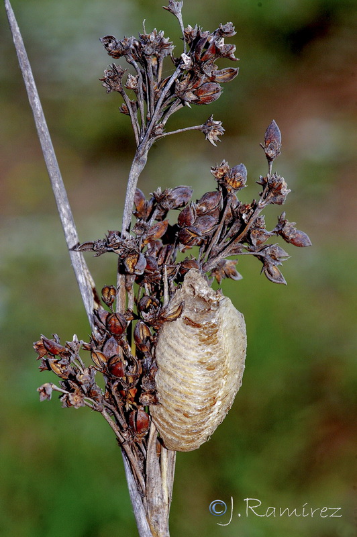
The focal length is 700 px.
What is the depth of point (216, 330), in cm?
11.8
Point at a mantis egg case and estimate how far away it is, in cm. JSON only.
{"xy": [197, 365], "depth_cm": 11.8}
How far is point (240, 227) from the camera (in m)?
0.124
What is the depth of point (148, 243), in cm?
12.5
